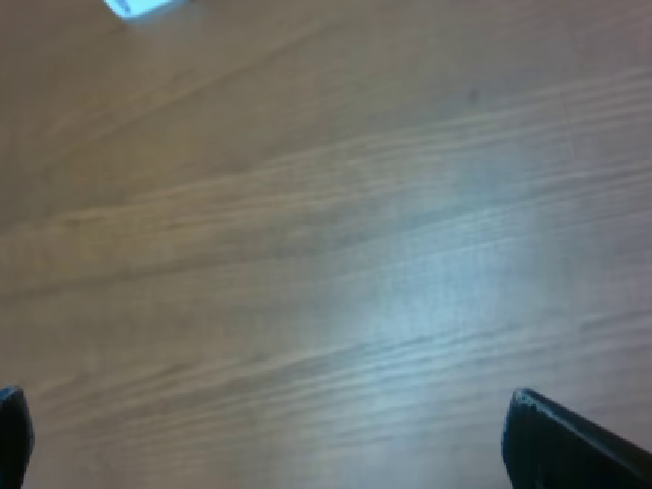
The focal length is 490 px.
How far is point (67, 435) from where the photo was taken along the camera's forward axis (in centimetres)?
42.1

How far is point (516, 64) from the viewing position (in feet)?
1.257

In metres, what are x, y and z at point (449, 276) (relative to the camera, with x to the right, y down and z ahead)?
(0.086, 0.023, 0.361)

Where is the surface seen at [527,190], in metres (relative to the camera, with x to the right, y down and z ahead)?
(0.139, -0.038, 0.360)

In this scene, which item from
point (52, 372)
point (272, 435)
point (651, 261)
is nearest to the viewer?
point (651, 261)

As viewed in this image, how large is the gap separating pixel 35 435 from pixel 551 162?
0.494 meters

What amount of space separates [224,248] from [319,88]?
6.39 inches

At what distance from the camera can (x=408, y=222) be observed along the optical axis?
37.8 cm

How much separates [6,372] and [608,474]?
535 millimetres

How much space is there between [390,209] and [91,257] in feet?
0.956

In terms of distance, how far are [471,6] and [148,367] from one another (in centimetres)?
40.2

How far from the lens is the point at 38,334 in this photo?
45.6cm

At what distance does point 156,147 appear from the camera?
0.466 metres

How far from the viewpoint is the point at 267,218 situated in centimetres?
41.3

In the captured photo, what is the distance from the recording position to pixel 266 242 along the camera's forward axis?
0.408 m

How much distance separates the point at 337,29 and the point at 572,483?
1.390 feet

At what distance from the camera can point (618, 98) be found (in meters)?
0.358

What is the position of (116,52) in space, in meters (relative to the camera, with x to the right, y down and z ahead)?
(-0.232, -0.214, 0.515)

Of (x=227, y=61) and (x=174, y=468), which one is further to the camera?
(x=227, y=61)

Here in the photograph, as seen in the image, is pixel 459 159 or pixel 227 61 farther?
pixel 227 61

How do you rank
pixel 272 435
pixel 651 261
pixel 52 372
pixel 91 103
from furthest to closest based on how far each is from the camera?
pixel 91 103 → pixel 52 372 → pixel 272 435 → pixel 651 261

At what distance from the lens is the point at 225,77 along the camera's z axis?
46.1cm

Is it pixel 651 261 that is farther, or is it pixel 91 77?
pixel 91 77
